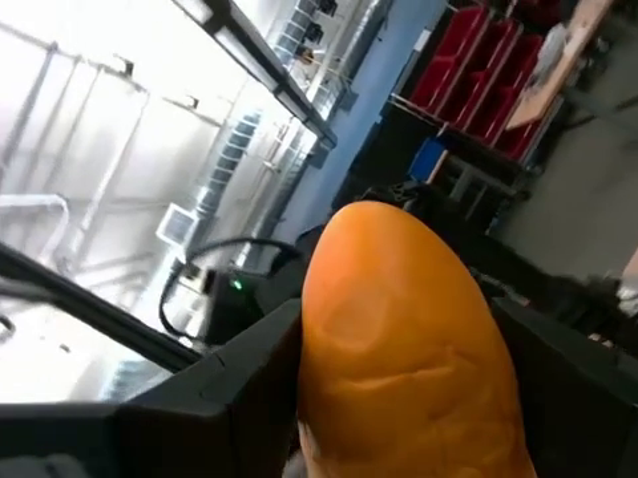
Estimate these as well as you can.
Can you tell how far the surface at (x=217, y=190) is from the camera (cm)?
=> 407 cm.
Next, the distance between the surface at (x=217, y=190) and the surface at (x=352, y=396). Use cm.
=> 413 cm.
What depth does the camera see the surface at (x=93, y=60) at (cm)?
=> 252 cm.
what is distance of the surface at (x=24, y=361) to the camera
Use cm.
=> 321 cm.
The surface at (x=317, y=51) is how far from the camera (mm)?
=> 4422 mm.
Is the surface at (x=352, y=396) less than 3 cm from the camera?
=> No.
